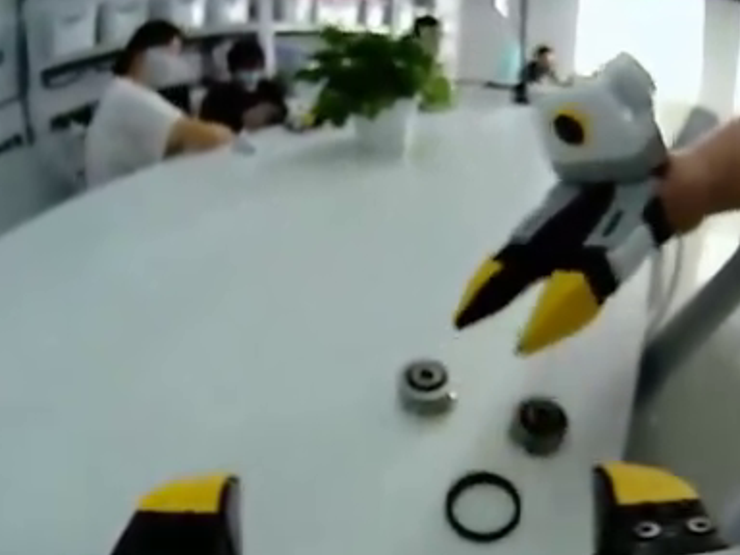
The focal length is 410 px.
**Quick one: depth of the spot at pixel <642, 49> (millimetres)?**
3626 mm

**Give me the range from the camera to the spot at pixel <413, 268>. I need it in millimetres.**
454 mm

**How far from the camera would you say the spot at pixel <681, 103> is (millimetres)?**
3615 mm

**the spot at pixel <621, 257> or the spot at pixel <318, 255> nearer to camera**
the spot at pixel <621, 257>

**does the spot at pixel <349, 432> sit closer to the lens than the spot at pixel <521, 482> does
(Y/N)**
N

